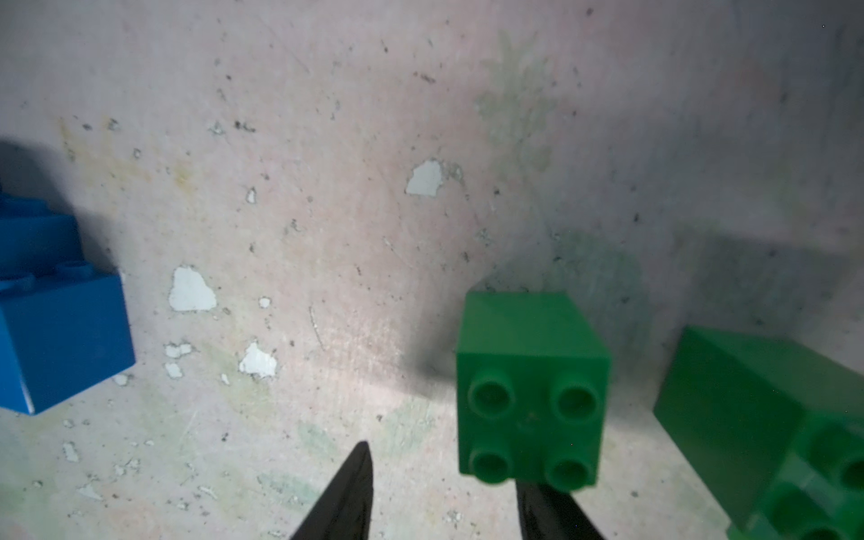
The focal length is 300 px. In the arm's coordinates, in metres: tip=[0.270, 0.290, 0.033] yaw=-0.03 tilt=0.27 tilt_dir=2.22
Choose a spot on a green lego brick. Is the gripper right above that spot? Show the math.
Green lego brick: pixel (532, 357)
Going straight down, the gripper lands at: (446, 408)
Error right in the picture ~ 0.022 m
Error up in the picture ~ 0.044 m
Picture right, in the arm's axes = (cos(yaw), sin(yaw)) = (cos(-0.03), sin(-0.03)) = (1.000, -0.030)
Picture up, in the arm's axes = (-sin(yaw), cos(yaw)) = (0.030, 1.000)
Move = error right * picture right + error up * picture up = 0.022 * (1.000, -0.030) + 0.044 * (0.030, 1.000) = (0.023, 0.043) m
New position = tip + move = (0.270, 0.290) + (0.023, 0.043) = (0.293, 0.333) m
Distance to move = sqrt(0.023**2 + 0.043**2) = 0.049 m
Lined up (within 0.02 m)? 0.049 >= 0.02, so no
